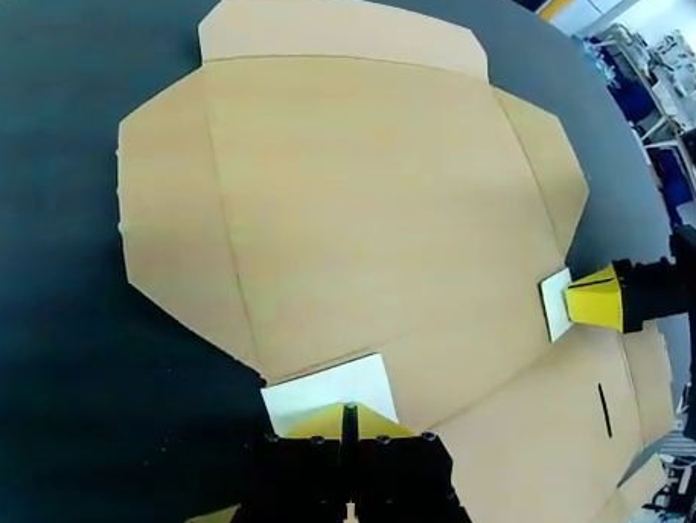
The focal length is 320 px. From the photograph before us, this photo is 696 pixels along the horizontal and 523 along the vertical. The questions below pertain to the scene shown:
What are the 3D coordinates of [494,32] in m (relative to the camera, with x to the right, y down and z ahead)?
(0.144, -0.234, 0.239)

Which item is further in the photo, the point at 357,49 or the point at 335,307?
the point at 357,49

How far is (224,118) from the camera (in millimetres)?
114

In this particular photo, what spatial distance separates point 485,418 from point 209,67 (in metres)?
0.20

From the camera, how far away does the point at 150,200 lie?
84mm

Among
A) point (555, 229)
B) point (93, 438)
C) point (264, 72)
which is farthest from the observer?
point (555, 229)

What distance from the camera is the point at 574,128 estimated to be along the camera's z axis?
237 mm

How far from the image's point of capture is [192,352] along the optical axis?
9.3cm

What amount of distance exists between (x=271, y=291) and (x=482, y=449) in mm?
112

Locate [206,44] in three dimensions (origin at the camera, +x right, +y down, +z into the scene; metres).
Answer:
(-0.067, -0.104, 0.117)

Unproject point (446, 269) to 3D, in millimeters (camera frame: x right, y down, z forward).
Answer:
(42, 3, 131)

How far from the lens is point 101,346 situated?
0.08 metres

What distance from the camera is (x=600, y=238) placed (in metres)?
0.20

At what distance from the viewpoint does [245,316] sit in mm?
98

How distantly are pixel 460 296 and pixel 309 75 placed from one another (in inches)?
4.83

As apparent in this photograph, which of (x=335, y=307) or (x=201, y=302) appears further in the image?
(x=335, y=307)

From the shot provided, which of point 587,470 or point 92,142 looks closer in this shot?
point 92,142

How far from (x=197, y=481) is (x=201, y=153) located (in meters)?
0.11

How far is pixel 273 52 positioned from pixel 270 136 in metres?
0.06

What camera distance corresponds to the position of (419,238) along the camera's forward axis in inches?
5.10

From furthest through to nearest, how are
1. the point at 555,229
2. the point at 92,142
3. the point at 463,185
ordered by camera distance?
1. the point at 555,229
2. the point at 463,185
3. the point at 92,142

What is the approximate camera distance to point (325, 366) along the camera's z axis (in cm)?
10.3

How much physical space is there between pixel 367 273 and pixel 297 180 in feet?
0.14
